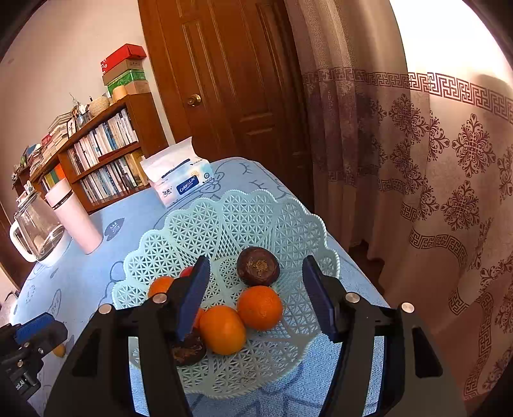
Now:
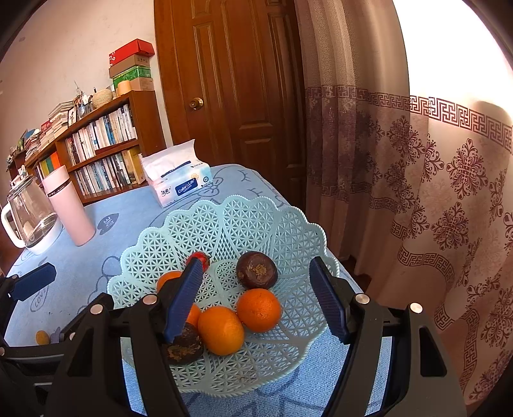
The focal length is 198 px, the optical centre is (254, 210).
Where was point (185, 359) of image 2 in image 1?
[188, 360]
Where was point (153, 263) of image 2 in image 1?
[156, 265]
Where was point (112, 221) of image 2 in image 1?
[118, 226]
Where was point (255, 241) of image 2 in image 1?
[256, 235]
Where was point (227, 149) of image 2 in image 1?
[231, 142]
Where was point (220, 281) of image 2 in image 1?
[223, 279]
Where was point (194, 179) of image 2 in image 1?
[195, 176]
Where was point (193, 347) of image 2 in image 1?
[195, 348]
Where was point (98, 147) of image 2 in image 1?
[101, 153]
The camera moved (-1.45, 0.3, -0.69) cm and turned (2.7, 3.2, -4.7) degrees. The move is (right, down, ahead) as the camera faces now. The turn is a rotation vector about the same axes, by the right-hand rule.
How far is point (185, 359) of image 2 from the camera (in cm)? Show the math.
Match in image 1: (188, 360)
Lens distortion: too large to triangulate
Depth ≈ 10.9 cm
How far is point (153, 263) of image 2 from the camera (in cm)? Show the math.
Match in image 1: (156, 265)
Lens distortion: too large to triangulate
Depth ≈ 20.7 cm
